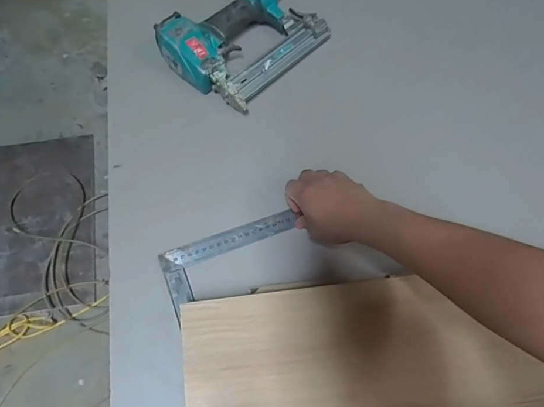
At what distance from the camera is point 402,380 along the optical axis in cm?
40.0

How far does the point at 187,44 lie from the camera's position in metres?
0.54

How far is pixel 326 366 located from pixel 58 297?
115.1 cm

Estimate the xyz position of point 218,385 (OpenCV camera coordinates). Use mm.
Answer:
(-58, 195, 386)

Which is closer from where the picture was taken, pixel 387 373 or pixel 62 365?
pixel 387 373

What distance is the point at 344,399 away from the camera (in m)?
0.40

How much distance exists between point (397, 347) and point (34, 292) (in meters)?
1.27

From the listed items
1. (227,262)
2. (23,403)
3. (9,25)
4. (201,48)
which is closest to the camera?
(227,262)

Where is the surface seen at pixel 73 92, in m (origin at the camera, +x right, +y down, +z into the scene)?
(-0.812, -0.448, 1.532)

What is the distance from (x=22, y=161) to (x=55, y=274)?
483mm

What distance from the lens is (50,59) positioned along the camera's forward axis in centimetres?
157.8

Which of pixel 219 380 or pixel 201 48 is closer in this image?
pixel 219 380

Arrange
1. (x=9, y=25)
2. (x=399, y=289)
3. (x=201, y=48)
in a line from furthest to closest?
(x=9, y=25)
(x=201, y=48)
(x=399, y=289)

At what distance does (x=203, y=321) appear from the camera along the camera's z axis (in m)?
0.41

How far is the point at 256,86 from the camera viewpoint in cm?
56.0

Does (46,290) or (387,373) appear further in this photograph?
(46,290)

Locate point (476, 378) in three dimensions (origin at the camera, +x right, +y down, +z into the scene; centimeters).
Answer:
(22.4, 19.2, 40.6)

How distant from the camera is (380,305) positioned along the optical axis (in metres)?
0.42

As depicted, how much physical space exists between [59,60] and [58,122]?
29.0cm

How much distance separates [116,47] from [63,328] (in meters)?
1.01

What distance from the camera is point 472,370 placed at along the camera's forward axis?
0.41m

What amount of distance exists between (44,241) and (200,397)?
3.857ft

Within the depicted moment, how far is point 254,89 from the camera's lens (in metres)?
0.56
